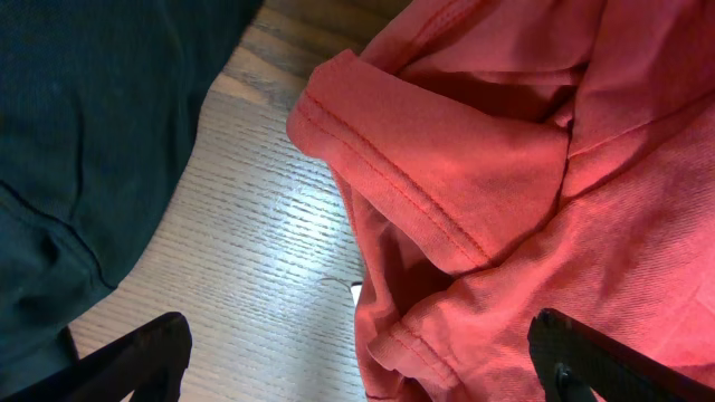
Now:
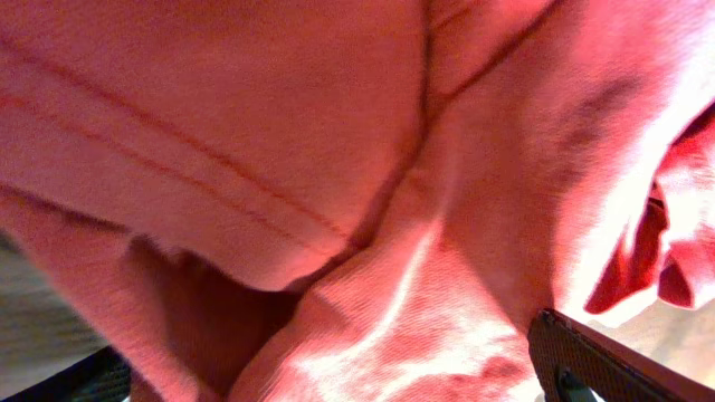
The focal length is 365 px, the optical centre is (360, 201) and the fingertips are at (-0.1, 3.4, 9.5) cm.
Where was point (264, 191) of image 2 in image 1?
[453, 224]
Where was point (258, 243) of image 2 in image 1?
[443, 246]
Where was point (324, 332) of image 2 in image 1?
[461, 299]
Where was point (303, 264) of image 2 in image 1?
[462, 263]
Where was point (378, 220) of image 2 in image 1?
[508, 254]
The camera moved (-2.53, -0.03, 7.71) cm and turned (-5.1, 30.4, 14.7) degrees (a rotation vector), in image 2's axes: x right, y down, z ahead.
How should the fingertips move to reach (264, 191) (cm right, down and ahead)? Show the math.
Match in image 1: (453, 224)
Lens distortion: small
With the camera's turn undone = (453, 224) rotated by (5.1, -30.4, -14.7) degrees = (255, 192)
Disparity in x = 255 - 264 = -9 px, too small to triangulate
Depth by eye ≈ 8.1 cm
Right of the camera = (x - centre x) * depth / focal length = (264 - 360) * 8.1 / 365 = -2.1 cm
Down from the camera = (y - centre y) * depth / focal length = (191 - 201) * 8.1 / 365 = -0.2 cm
Offset = (right, down, depth) - fingertips = (-2.1, -0.2, 8.1) - (-0.1, 3.4, 9.5) = (-2.0, -3.6, -1.4) cm
Between the fingers? no
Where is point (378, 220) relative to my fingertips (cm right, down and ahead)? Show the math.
Match in image 1: (508, 254)
Lens distortion: small
With the camera's turn undone = (508, 254) rotated by (5.1, -30.4, -14.7) degrees = (312, 206)
Disparity in x = 312 - 378 = -66 px
Pixels from centre = 312 - 360 = -48 px
Depth = (focal length * move right - pixels from centre * move ahead) / disparity = (365 * (-2.53) - (-48) * 7.71) / (-66) = (-923.45 - (-370.08)) / (-66) = -553.37 / (-66) = 8.4 cm
Right of the camera = (x - centre x) * depth / focal length = (378 - 360) * 8.4 / 365 = 0.4 cm
Down from the camera = (y - centre y) * depth / focal length = (220 - 201) * 8.4 / 365 = 0.4 cm
Offset = (right, down, depth) - fingertips = (0.4, 0.4, 8.4) - (-0.1, 3.4, 9.5) = (0.5, -3.0, -1.1) cm
Between the fingers? no
